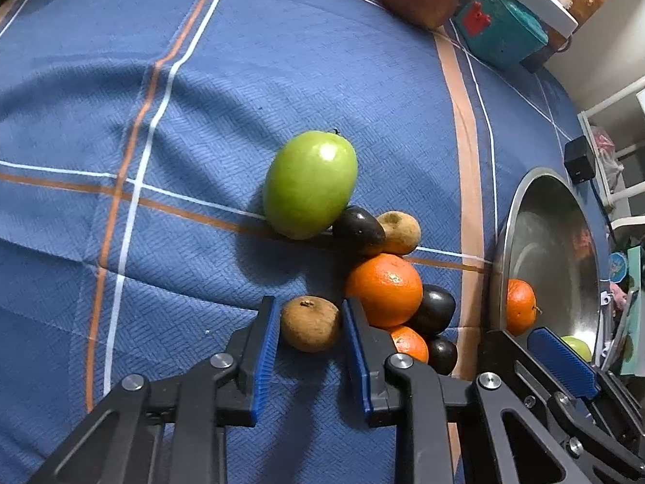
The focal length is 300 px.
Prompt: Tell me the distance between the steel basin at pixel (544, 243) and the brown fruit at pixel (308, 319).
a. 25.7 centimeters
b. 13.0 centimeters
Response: a

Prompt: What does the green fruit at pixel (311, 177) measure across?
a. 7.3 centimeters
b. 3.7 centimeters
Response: b

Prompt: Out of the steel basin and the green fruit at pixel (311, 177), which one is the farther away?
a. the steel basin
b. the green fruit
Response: a

